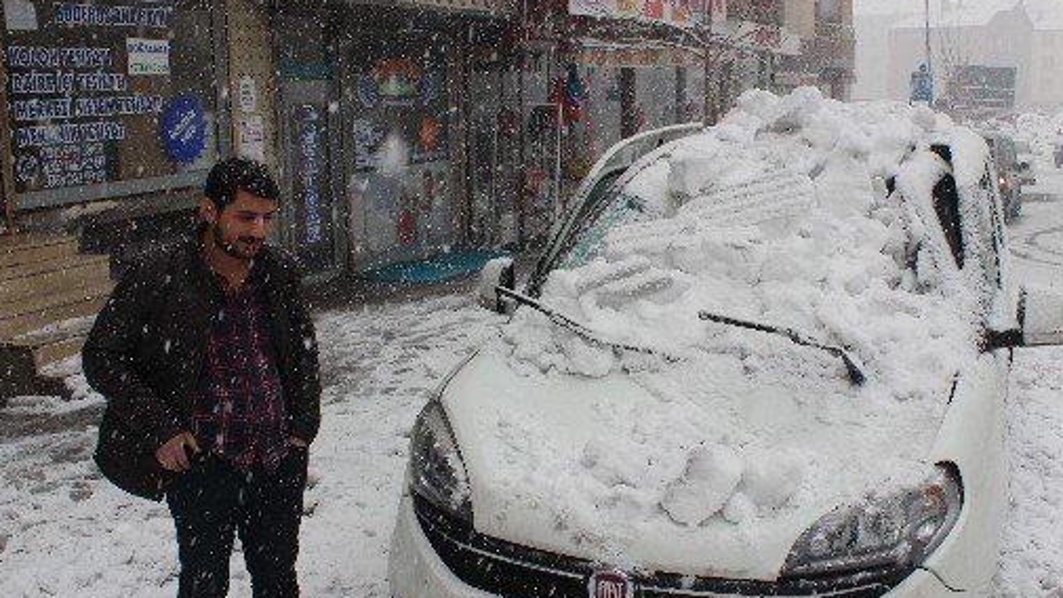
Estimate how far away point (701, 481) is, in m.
3.219
